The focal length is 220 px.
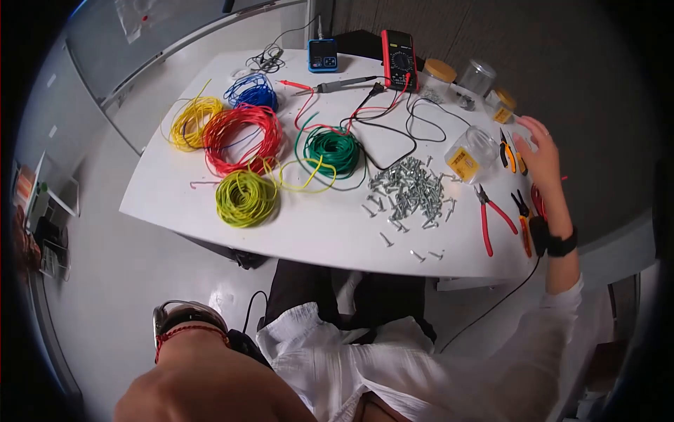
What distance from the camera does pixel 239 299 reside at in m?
0.88

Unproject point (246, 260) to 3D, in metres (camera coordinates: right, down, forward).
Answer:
(-0.411, 0.224, 0.857)

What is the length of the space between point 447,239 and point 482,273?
0.10 m

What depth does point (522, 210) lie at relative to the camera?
378 mm

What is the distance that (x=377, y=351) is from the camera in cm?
22.9

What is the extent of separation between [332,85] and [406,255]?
386 mm

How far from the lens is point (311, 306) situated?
0.46m

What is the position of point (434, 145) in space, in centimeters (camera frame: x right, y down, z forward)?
(20.1, -13.6, 41.6)

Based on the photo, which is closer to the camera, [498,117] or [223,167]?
[223,167]

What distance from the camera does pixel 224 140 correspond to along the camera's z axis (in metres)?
0.36

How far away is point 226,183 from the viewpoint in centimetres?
29.5

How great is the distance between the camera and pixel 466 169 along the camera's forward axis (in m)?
0.37

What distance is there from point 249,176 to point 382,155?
237 millimetres

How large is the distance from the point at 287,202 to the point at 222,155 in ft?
0.55

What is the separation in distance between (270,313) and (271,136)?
386 mm

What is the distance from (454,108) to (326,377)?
25.11 inches

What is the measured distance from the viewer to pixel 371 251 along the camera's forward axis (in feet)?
1.05

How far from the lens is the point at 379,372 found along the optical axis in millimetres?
192

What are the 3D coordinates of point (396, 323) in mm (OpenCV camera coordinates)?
(131, 265, 439)
